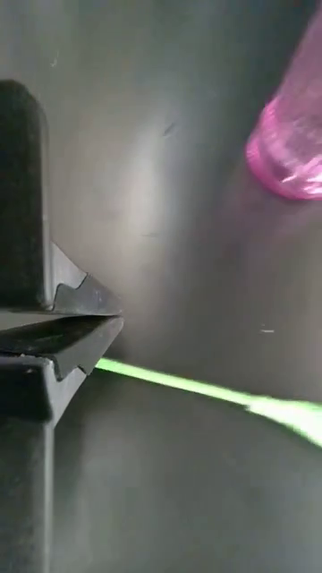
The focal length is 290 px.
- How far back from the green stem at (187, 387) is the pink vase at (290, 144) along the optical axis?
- 0.029m
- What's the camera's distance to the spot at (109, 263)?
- 0.152m
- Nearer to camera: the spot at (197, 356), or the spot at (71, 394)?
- The spot at (71, 394)
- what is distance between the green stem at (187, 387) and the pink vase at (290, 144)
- 0.148m
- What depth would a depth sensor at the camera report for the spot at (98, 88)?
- 0.185m
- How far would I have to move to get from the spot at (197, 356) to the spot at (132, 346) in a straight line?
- 0.032m
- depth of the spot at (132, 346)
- 0.141m
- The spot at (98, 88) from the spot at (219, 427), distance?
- 0.211m
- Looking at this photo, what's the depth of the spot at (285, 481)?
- 0.129m
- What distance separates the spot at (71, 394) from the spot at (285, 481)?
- 0.115m
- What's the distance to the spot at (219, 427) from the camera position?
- 0.133m
